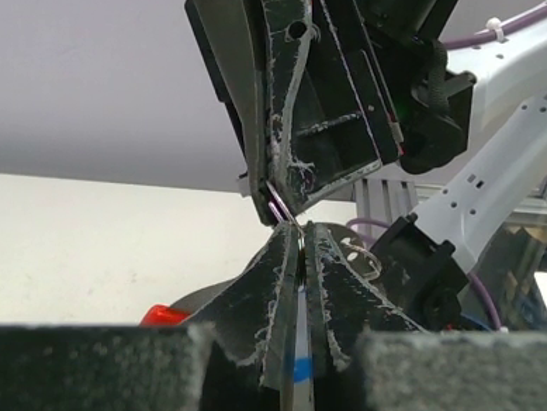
dist pixel (367,97) to pixel (16,42) (m): 0.658
dist pixel (149,207) to pixel (256,314) (m): 0.688
dist pixel (466,24) to pixel (442,62) (m): 0.408
closer one (pixel (149,232), pixel (256,314)): pixel (256,314)
pixel (466,24) depth (m): 0.678
pixel (367,97)/pixel (149,207) farther from lens: pixel (149,207)
less depth (pixel (442,62) vs pixel (16,42)): pixel (442,62)
